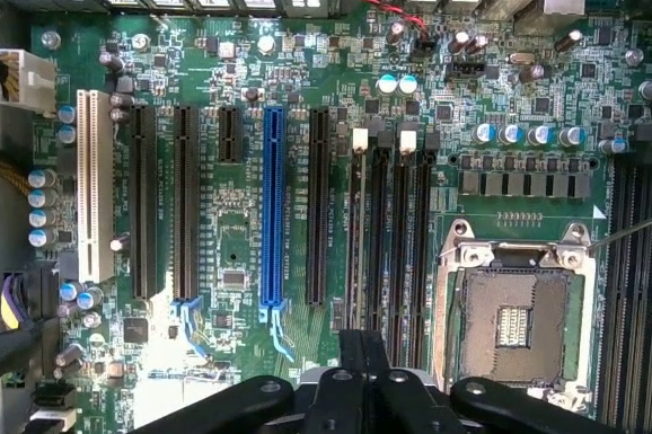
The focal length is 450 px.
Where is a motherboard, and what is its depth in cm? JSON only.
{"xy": [275, 186], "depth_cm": 20.2}
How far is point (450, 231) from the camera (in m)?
0.210
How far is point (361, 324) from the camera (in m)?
0.212
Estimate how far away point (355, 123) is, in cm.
20.7
